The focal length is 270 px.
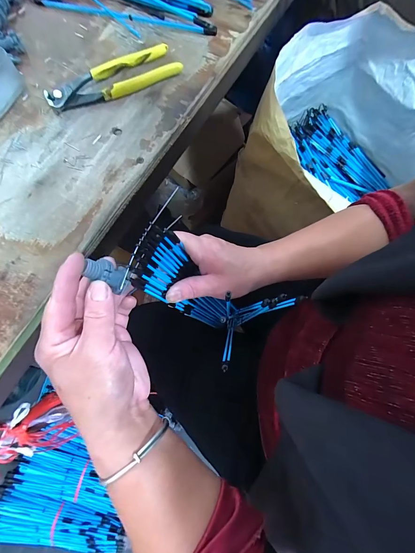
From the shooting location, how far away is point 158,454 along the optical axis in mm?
192

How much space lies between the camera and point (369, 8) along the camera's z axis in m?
0.426

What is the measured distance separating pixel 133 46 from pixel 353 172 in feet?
1.771

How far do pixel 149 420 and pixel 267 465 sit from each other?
0.166 meters

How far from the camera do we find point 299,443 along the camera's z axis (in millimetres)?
159

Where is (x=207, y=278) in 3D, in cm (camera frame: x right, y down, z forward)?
(0.0, 0.2, 26.3)

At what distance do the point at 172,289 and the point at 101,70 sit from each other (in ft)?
0.960

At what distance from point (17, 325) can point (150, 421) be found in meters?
0.155

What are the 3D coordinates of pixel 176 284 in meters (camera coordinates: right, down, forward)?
(-0.030, 0.008, 0.257)

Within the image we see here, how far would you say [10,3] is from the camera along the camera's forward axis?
1.264ft

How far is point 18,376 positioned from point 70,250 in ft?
0.460

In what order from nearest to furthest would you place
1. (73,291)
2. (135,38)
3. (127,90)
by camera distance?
1. (73,291)
2. (127,90)
3. (135,38)

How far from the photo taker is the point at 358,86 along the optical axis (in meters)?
0.571

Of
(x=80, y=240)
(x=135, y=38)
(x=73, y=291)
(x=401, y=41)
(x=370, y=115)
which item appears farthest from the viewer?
(x=370, y=115)

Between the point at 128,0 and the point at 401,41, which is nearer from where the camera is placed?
the point at 128,0

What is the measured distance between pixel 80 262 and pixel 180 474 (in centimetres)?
17.0

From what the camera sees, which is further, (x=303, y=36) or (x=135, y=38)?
(x=303, y=36)

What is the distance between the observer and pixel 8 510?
598 mm

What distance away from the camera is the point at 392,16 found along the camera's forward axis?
0.452 metres

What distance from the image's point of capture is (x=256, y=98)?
0.818 m

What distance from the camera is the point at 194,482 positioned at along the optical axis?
198mm

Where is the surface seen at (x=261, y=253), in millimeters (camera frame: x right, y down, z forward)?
(57, -25, 281)
